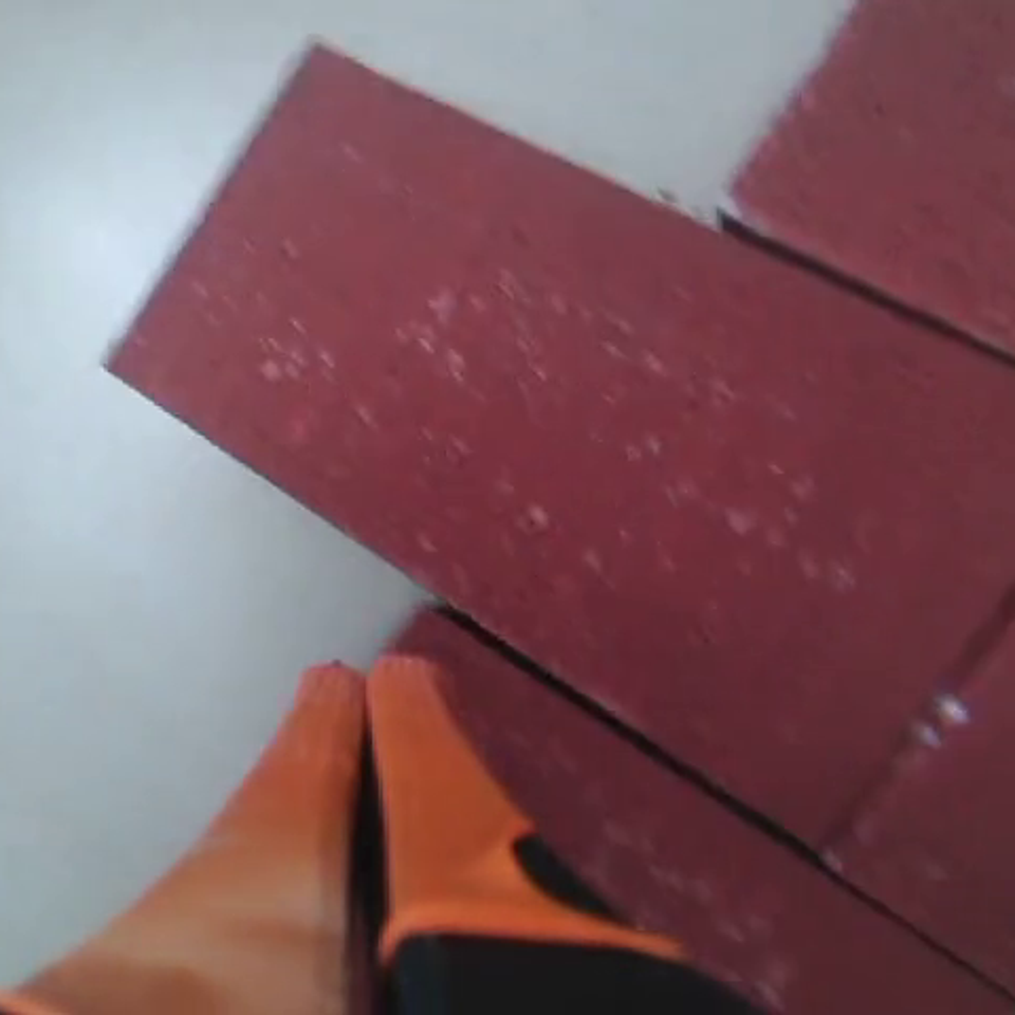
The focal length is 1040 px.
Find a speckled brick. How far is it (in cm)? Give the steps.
Location: (739, 497)
Edges: (239, 166), (965, 640)
Size in the image = √((965 - 239)² + (640 - 166)²) = 867 px
Actual size ≈ 21.9 cm
Depth = focal length × actual size / size in the image = 1040 × 21.9 / 867 = 26.3 cm
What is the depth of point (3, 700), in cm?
36.0
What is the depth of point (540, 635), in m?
0.257
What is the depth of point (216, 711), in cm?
33.5
